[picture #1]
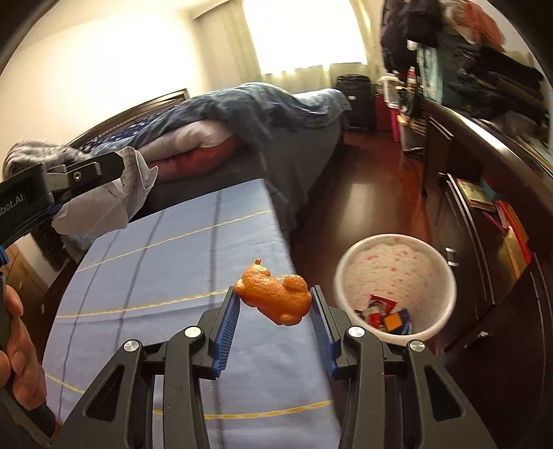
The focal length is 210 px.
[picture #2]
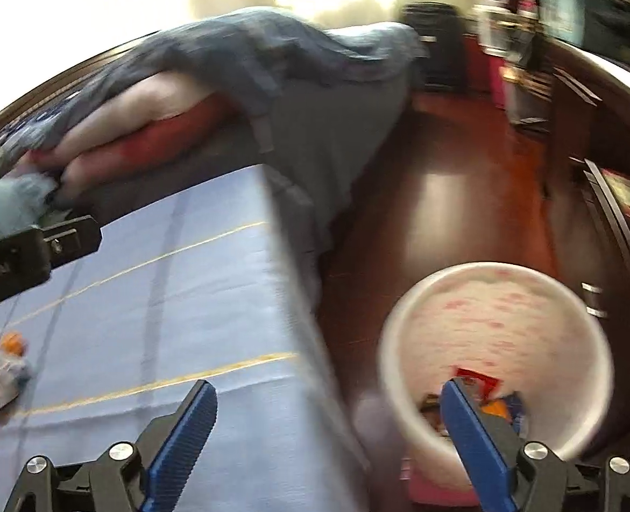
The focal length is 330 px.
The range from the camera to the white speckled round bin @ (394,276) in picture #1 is 43.2 centimeters.
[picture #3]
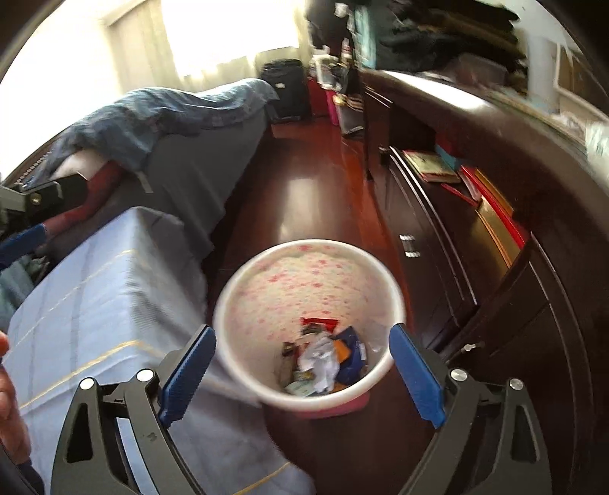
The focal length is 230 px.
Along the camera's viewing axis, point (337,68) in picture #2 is 75.9 centimeters out.
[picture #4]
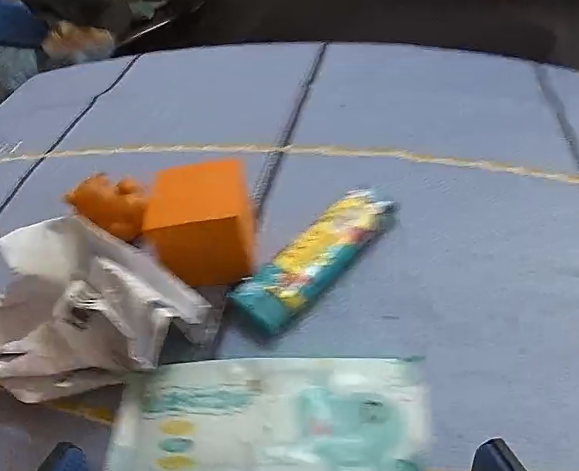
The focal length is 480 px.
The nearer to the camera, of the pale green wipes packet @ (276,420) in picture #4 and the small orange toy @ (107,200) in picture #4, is the pale green wipes packet.
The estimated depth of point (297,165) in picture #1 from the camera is 91.0 centimeters.
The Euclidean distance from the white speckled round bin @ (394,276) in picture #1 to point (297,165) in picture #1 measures 65.8 centimeters.
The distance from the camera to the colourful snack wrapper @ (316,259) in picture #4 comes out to 17.8 centimeters.
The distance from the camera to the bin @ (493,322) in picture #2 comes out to 36.2 centimeters.
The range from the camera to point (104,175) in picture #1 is 9.4 centimeters.
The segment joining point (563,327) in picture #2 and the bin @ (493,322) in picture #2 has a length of 9.8 centimeters.
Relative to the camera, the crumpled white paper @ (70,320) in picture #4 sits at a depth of 14.2 centimeters.
